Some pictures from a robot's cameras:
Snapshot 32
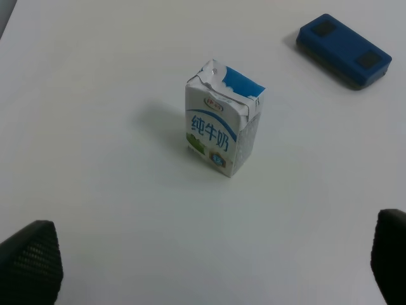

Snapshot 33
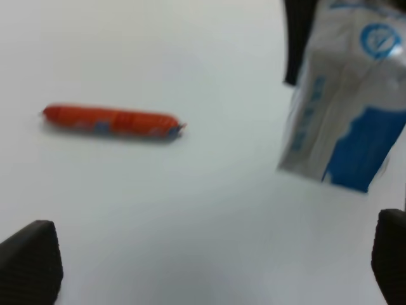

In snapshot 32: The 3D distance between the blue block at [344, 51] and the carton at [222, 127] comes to 23 cm.
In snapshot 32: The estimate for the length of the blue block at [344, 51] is 12 cm.
